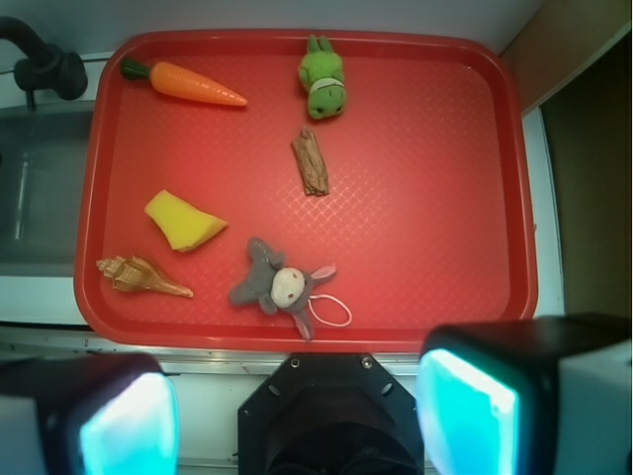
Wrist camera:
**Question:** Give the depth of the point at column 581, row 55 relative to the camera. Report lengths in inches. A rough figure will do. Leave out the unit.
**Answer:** 9

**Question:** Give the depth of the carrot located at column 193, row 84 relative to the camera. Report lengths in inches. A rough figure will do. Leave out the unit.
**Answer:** 12

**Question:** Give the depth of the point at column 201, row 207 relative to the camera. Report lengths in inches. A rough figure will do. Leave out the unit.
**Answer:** 12

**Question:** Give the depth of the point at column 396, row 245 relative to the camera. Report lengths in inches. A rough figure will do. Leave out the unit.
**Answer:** 11

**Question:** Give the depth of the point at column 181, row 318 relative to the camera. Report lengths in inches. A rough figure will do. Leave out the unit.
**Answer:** 11

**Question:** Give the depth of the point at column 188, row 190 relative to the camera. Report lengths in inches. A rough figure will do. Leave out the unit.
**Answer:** 12

